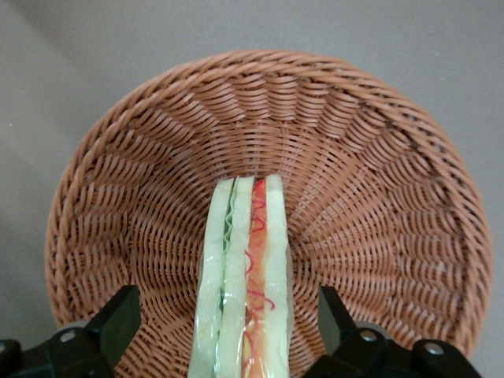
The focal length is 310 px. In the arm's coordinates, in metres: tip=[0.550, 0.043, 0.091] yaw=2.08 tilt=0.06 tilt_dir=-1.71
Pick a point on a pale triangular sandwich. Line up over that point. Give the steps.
Pale triangular sandwich: pixel (244, 276)
Spot straight below the gripper: (232, 286)
Error right in the image ≈ 0.007 m
Error up in the image ≈ 0.004 m
Image right, in the arm's axes = (cos(yaw), sin(yaw)) = (cos(2.08), sin(2.08)) = (-0.487, 0.873)
Image up, in the arm's axes = (-sin(yaw), cos(yaw)) = (-0.873, -0.487)
Move = error right × image right + error up × image up = 0.007 × (-0.487, 0.873) + 0.004 × (-0.873, -0.487) = (-0.007, 0.004) m
Goal = tip + move = (0.550, 0.043) + (-0.007, 0.004) = (0.543, 0.047) m
Distance to move = √((-0.007)² + 0.004²) = 0.008 m
Lined up before moving (within 0.02 m)? 0.008 < 0.02, so yes
